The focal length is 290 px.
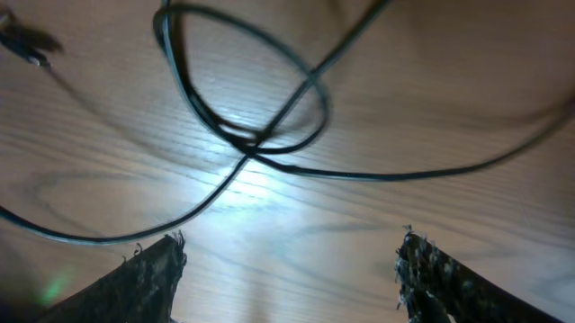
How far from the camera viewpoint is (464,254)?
0.800ft

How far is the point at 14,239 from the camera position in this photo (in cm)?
25.8

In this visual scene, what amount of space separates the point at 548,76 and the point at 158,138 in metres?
0.259

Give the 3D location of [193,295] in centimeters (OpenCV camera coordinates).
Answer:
(-9.1, 12.9, 27.8)

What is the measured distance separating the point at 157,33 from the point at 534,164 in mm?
270

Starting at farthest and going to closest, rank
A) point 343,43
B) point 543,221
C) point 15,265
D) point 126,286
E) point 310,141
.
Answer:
point 15,265 → point 543,221 → point 310,141 → point 343,43 → point 126,286

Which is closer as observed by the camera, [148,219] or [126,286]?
[126,286]

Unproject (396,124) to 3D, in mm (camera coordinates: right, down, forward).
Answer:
(74, -25, 199)

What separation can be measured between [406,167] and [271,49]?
125 millimetres

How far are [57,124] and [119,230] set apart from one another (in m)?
0.098

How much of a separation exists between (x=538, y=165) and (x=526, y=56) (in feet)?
0.261

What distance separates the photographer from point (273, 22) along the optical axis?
0.175 meters

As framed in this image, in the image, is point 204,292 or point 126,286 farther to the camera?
point 204,292

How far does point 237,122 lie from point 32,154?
164 millimetres

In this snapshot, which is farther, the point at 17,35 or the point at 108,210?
the point at 108,210

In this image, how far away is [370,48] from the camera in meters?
0.179

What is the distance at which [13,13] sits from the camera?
179 mm

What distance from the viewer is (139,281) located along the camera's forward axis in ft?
0.239

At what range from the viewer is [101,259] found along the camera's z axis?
262 mm

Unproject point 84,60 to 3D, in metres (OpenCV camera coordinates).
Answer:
(-0.134, -0.066, 0.189)

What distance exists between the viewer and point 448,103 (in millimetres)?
191

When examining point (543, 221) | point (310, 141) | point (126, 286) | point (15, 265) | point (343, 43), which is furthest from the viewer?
point (15, 265)

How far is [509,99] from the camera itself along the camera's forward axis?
188 mm
